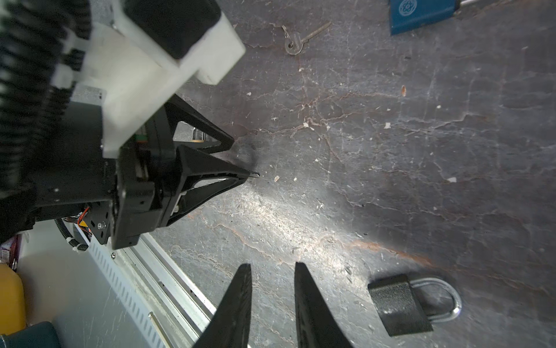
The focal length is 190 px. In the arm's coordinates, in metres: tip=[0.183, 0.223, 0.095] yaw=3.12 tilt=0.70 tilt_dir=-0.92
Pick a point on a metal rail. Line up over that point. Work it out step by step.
Metal rail: at (168, 271)
Going straight down, the gripper lands at: (316, 233)
Gap right in the picture: about -0.205 m
Gap up in the picture: about -0.071 m
Picture right, in the arm's axes = (cos(yaw), sin(yaw)) = (cos(3.12), sin(3.12)) = (-1.000, 0.022)
Picture up, in the arm's axes = (-sin(yaw), cos(yaw)) = (-0.022, -1.000)
Move = gap right * picture right + gap up * picture up = -0.205 * (-1.000, 0.022) + (-0.071) * (-0.022, -1.000) = (0.207, 0.066) m
Target = tip + move = (0.183, 0.223) + (0.207, 0.066) = (0.390, 0.289) m
Distance to move = sqrt(0.207^2 + 0.066^2) = 0.217 m
Lined up before moving (within 0.02 m)? 0.217 >= 0.02, so no
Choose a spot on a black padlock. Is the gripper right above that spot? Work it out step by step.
Black padlock: at (400, 307)
Going straight down, the gripper lands at: (316, 233)
Gap right in the picture: about 0.059 m
Gap up in the picture: about -0.039 m
Picture right, in the arm's axes = (cos(yaw), sin(yaw)) = (cos(3.12), sin(3.12)) = (-1.000, 0.022)
Picture up, in the arm's axes = (-sin(yaw), cos(yaw)) = (-0.022, -1.000)
Move = gap right * picture right + gap up * picture up = 0.059 * (-1.000, 0.022) + (-0.039) * (-0.022, -1.000) = (-0.058, 0.040) m
Target = tip + move = (0.183, 0.223) + (-0.058, 0.040) = (0.125, 0.263) m
Distance to move = sqrt((-0.058)^2 + 0.040^2) = 0.070 m
Lined up (within 0.02 m)? 0.070 >= 0.02, so no
